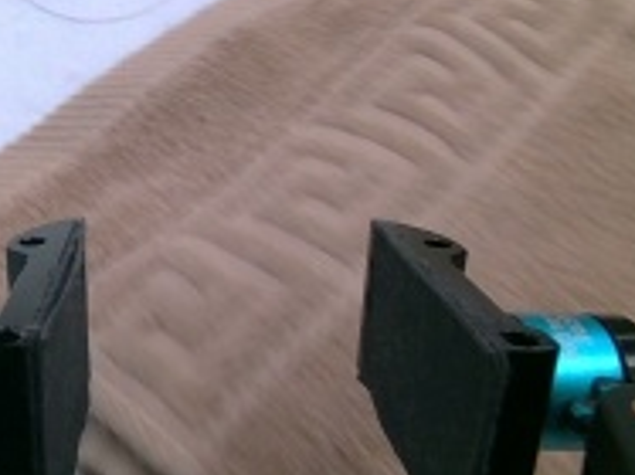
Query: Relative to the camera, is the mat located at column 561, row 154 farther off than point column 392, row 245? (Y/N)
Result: Y
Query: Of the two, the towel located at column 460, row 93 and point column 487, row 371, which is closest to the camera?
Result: Point column 487, row 371 is nearer.
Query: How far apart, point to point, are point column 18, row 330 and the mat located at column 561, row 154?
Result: ~17.6 cm
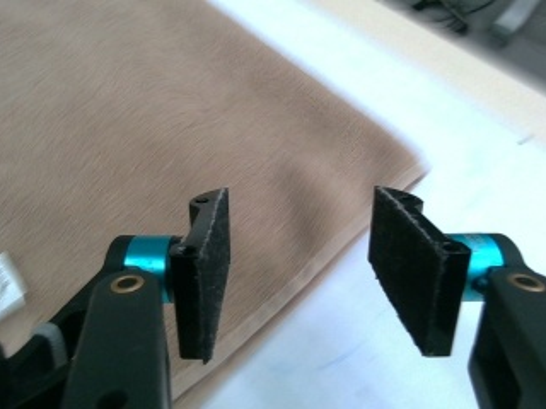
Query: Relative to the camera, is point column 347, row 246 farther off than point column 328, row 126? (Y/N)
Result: N
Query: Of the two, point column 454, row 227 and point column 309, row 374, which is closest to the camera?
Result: Point column 309, row 374 is nearer.
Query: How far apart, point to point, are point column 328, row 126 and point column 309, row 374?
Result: ~14.1 cm
